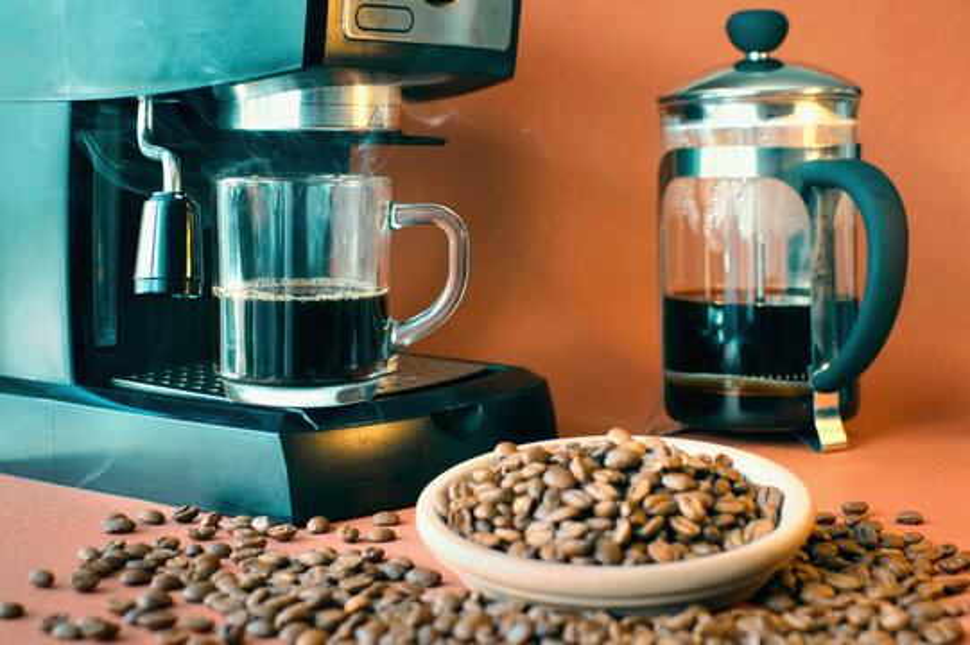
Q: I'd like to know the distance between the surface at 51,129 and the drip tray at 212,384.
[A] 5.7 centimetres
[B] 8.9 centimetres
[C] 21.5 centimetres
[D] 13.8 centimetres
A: D
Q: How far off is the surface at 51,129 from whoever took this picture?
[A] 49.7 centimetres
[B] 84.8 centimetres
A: B
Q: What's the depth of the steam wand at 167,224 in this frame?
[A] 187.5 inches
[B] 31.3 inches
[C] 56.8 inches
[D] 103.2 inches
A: B
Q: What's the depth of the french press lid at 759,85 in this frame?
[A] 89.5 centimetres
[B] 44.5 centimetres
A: A
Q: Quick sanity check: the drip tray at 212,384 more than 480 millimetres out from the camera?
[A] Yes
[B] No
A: A
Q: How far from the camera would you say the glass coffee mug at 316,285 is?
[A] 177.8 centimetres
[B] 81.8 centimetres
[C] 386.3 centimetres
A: B
